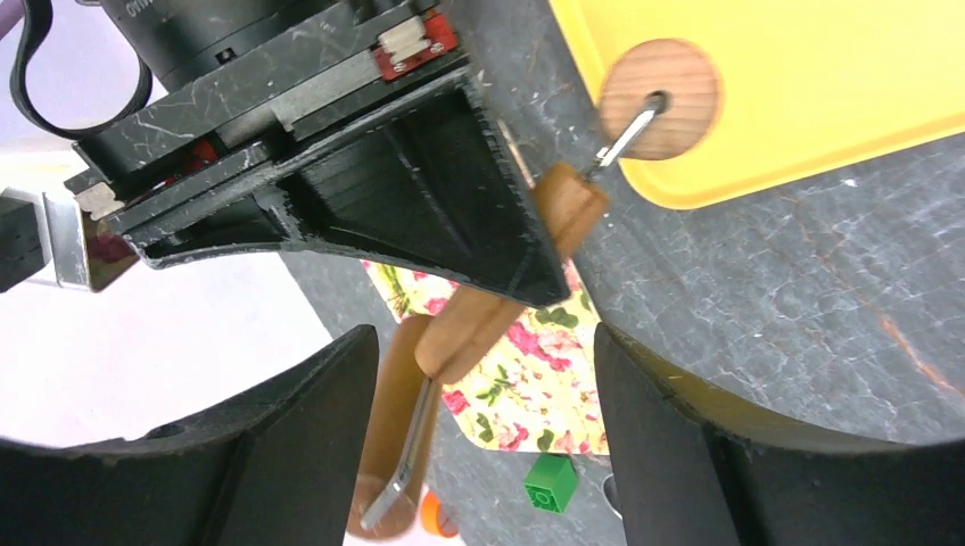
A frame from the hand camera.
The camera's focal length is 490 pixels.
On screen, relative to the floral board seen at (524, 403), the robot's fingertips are higher.
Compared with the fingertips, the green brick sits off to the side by 5.8 cm right.
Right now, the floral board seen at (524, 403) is 32.7 cm from the gripper tips.
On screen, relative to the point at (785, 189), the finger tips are lower.
